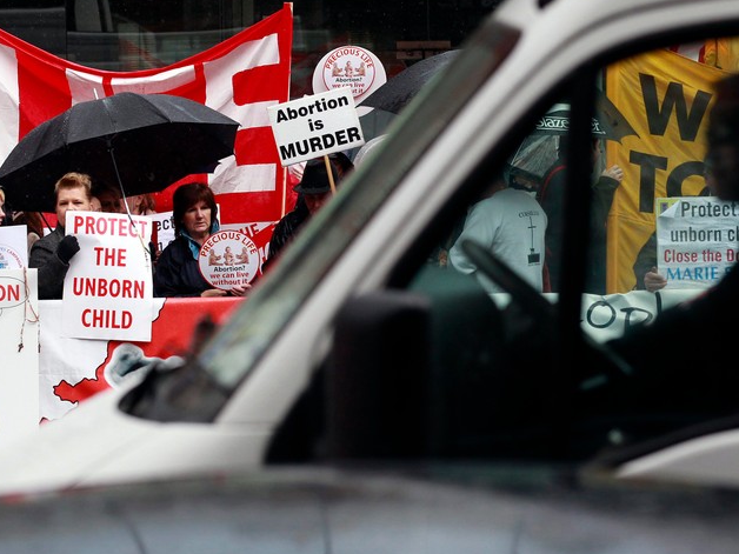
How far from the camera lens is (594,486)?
3.28 meters

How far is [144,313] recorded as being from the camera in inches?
584

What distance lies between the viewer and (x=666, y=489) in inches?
129

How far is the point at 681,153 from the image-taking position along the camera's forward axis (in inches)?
227

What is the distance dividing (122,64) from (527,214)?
24879 millimetres

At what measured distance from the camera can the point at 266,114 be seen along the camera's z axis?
2310cm

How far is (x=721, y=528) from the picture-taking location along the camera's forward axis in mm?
2876

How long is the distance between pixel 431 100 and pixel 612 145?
2.75 ft

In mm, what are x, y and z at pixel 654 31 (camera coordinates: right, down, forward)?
(477, -411, 4602)

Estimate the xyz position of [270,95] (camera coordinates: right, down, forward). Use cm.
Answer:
(-83, -151, 2302)

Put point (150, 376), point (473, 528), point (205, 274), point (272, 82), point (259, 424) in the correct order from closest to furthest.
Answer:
1. point (473, 528)
2. point (259, 424)
3. point (150, 376)
4. point (205, 274)
5. point (272, 82)

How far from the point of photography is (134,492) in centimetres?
337

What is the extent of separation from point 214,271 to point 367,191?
1187 centimetres

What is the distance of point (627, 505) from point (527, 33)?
1.68 metres

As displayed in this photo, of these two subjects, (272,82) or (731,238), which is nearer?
(731,238)

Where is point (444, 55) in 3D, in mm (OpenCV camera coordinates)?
(555, -1643, 20480)

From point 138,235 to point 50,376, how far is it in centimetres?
93

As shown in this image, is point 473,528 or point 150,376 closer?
point 473,528

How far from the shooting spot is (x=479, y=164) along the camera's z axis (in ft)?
14.7

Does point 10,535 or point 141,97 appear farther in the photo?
point 141,97

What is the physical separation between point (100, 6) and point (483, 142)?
25.5 m

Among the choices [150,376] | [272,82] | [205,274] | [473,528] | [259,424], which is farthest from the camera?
[272,82]

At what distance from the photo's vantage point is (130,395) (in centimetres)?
516
